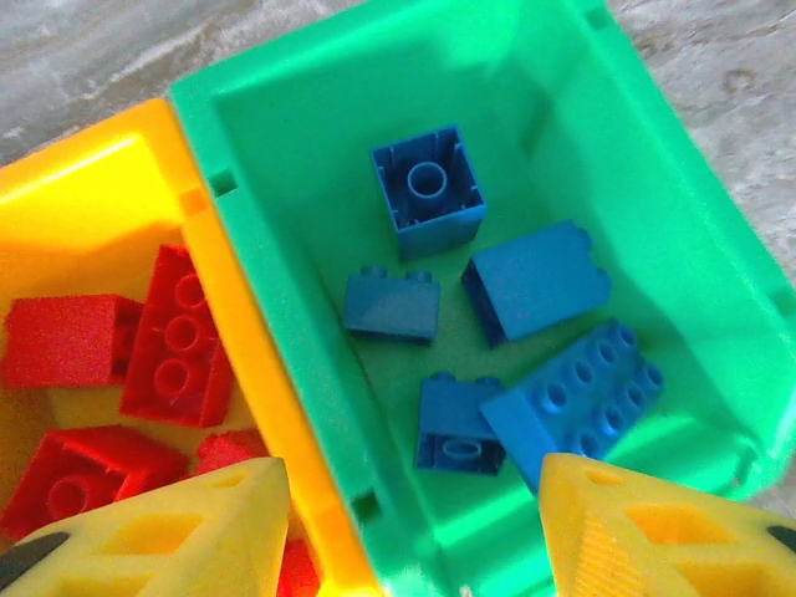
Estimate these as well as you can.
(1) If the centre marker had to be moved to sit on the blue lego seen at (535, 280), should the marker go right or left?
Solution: right
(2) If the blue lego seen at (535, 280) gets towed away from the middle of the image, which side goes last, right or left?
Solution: left
